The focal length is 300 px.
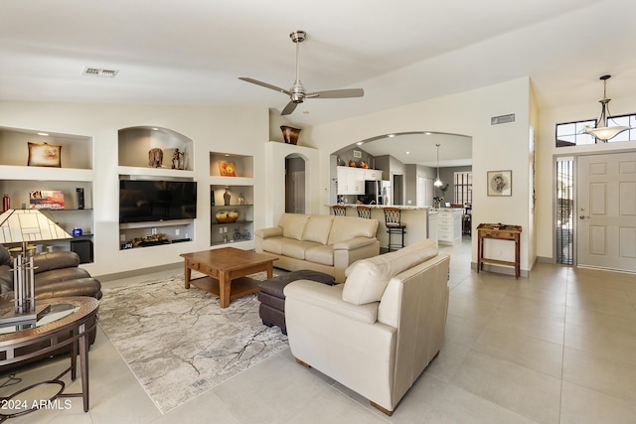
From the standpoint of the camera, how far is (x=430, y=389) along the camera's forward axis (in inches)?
80.2

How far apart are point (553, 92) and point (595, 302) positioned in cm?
338

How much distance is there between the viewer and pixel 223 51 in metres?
3.51

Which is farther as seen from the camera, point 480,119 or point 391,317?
point 480,119

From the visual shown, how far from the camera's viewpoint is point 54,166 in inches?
171

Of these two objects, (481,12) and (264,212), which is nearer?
(481,12)

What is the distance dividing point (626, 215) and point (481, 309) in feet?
12.6

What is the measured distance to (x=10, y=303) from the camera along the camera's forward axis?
1979 mm

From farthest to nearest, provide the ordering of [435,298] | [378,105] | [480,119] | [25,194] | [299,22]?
[378,105] > [480,119] > [25,194] > [299,22] > [435,298]

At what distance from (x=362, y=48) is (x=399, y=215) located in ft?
12.0

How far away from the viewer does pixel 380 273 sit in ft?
5.95

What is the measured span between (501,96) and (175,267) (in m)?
6.28

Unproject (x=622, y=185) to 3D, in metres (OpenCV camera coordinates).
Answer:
(5.18, -0.46, 5.05)

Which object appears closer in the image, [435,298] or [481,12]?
[435,298]

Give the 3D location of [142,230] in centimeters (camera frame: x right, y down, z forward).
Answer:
(-317, 34, 538)

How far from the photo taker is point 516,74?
176 inches

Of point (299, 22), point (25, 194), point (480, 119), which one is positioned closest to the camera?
point (299, 22)

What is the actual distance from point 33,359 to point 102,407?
97cm

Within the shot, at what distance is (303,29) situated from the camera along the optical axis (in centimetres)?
323

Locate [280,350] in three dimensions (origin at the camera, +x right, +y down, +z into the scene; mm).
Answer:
(-323, 1198, 2578)

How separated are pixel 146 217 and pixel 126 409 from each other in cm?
384

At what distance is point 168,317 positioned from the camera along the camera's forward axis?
3254mm

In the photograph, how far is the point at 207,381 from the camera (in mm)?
2135
